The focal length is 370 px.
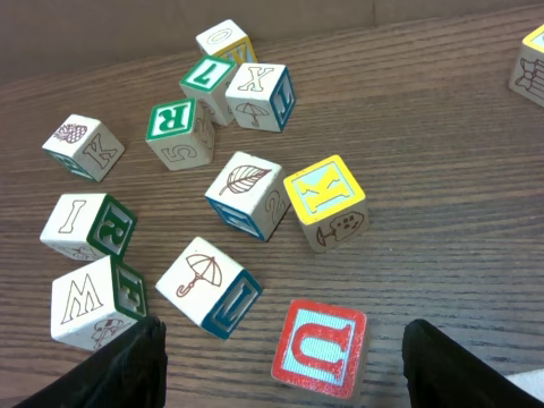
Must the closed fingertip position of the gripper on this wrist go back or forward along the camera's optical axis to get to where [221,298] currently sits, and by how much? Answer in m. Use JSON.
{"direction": "forward", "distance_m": 0.060}

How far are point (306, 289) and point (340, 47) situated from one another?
0.18 metres

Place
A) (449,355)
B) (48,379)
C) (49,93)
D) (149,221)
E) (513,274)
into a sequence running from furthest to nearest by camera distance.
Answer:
(49,93) → (149,221) → (48,379) → (513,274) → (449,355)

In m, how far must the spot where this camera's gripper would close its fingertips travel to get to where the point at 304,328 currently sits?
0.04

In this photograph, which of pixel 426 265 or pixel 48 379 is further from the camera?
pixel 48 379

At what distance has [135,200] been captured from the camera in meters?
0.24

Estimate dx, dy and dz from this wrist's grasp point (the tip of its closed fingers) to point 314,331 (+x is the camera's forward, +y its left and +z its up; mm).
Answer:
(40, -10, -13)

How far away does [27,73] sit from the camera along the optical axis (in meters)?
0.37

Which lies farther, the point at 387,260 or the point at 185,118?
the point at 185,118

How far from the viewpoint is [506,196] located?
171 millimetres

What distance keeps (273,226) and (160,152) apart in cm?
8.6

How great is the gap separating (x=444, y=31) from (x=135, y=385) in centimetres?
27.1

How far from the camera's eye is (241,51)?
0.26 meters

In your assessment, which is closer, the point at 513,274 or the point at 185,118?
the point at 513,274

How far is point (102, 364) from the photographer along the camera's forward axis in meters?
0.07

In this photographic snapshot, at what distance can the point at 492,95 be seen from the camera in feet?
0.67

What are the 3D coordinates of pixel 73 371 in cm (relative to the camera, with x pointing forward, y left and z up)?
(6.7, 3.5, -3.0)

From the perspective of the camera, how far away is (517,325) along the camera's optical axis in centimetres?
14.2

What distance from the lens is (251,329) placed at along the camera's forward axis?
173 mm

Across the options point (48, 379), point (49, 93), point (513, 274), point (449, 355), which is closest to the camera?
point (449, 355)

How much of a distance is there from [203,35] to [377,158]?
0.503ft

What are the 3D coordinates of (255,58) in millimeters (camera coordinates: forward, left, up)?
(268, 12, 106)

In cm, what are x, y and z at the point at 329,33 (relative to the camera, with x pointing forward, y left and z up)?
(27.6, -4.4, 13.0)

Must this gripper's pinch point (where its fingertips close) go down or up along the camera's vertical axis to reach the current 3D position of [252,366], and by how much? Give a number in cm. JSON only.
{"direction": "down", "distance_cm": 3.8}

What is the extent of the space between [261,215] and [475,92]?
0.15 metres

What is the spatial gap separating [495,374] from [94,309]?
0.514 feet

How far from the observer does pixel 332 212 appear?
159mm
